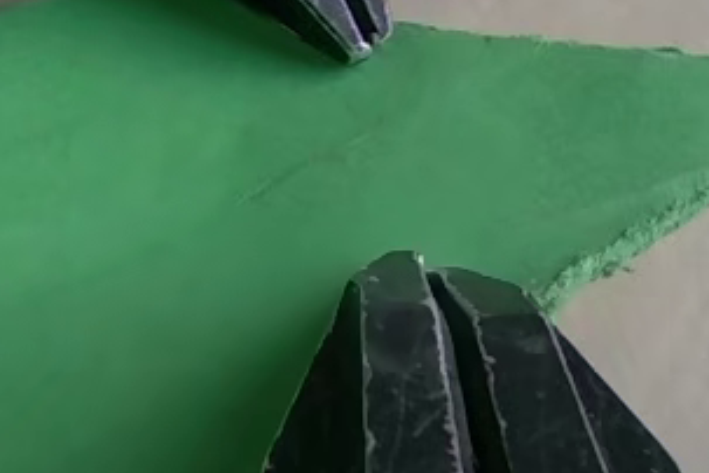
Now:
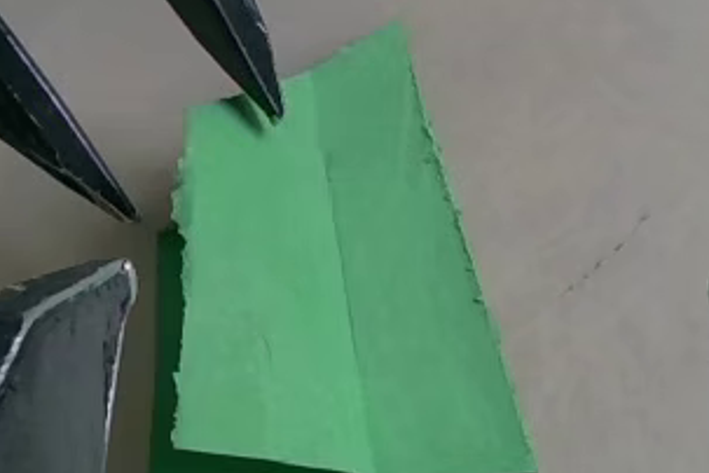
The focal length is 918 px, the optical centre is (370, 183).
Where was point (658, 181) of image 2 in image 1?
out of view
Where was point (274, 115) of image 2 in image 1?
moved
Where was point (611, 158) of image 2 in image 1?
out of view
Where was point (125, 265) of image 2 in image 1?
on the gripper
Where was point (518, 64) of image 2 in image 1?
out of view
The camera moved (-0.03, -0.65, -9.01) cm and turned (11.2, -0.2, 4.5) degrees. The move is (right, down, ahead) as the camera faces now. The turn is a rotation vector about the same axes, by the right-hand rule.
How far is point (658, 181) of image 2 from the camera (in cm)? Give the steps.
Same point in image 1: out of view, so can't triangulate
Depth: about 22.5 cm
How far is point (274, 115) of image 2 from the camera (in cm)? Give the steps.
Same point in image 1: it moved, so can't triangulate
Depth: about 21.2 cm
